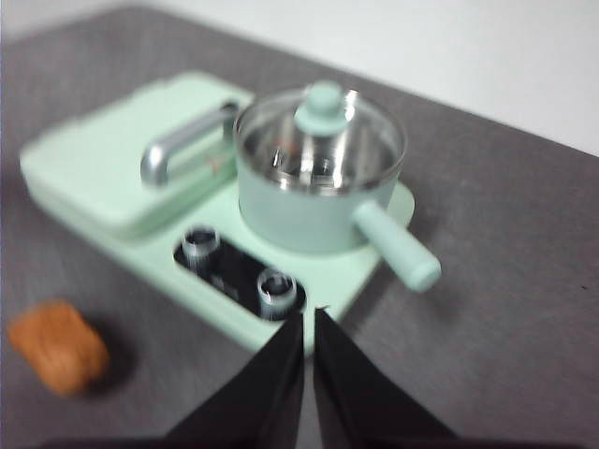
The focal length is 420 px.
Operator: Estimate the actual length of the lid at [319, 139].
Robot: about 14.9 centimetres
